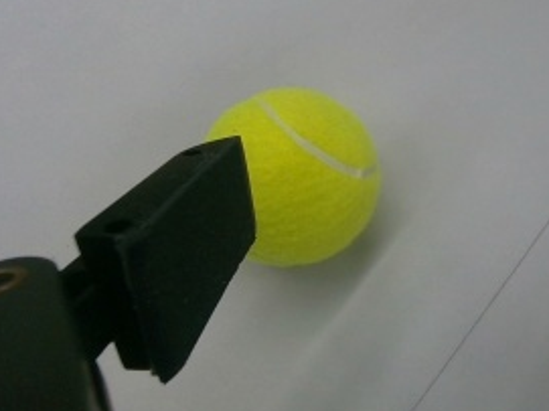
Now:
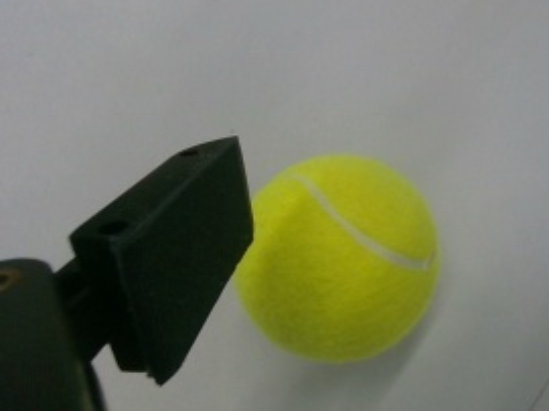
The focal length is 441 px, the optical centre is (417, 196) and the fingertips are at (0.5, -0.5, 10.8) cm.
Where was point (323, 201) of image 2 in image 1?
[277, 117]
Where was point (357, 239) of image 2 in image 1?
[305, 149]
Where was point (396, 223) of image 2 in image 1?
[338, 136]
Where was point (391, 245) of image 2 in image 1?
[334, 154]
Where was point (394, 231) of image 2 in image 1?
[336, 143]
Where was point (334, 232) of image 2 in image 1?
[287, 143]
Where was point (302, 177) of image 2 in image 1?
[263, 102]
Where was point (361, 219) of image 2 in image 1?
[309, 131]
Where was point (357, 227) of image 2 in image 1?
[304, 137]
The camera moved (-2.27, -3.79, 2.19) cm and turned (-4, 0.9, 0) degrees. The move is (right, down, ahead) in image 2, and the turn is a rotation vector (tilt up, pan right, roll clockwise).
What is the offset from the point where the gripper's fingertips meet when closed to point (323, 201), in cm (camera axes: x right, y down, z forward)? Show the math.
In image 1: (277, 117)
Lens distortion: small
With the camera's turn undone = (277, 117) rotated by (4, -0.9, 0) degrees = (267, 84)
Shift in y = 84 − 201 = -117 px
Pixels from centre = 84 − 196 = -112 px
Depth = (focal length × move down − pixels from centre × move ahead) ÷ shift = (441 × (-3.79) − (-112) × 2.19) ÷ (-117) = (-1671.39 − (-245.28)) ÷ (-117) = -1426.11 ÷ (-117) = 12.2 cm
Right of the camera = (x − centre x) × depth ÷ focal length = (323 − 417) × 12.2 ÷ 441 = -2.6 cm
Down from the camera = (y − centre y) × depth ÷ focal length = (201 − 196) × 12.2 ÷ 441 = 0.1 cm
Offset = (right, down, depth) − fingertips = (-2.6, 0.1, 12.2) − (0.5, -0.5, 10.8) = (-3.1, 0.6, 1.4) cm
Between the fingers? maybe
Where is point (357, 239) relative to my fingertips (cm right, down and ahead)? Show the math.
In image 1: (305, 149)
Lens distortion: small
With the camera's turn undone = (305, 149) rotated by (4, -0.9, 0) degrees = (296, 117)
Shift in y = 117 − 239 = -122 px
Pixels from centre = 117 − 196 = -79 px
Depth = (focal length × move down − pixels from centre × move ahead) ÷ shift = (441 × (-3.79) − (-79) × 2.19) ÷ (-122) = (-1671.39 − (-173.01)) ÷ (-122) = -1498.38 ÷ (-122) = 12.3 cm
Right of the camera = (x − centre x) × depth ÷ focal length = (357 − 417) × 12.3 ÷ 441 = -1.7 cm
Down from the camera = (y − centre y) × depth ÷ focal length = (239 − 196) × 12.3 ÷ 441 = 1.2 cm
Offset = (right, down, depth) − fingertips = (-1.7, 1.2, 12.3) − (0.5, -0.5, 10.8) = (-2.2, 1.7, 1.5) cm
Between the fingers? no
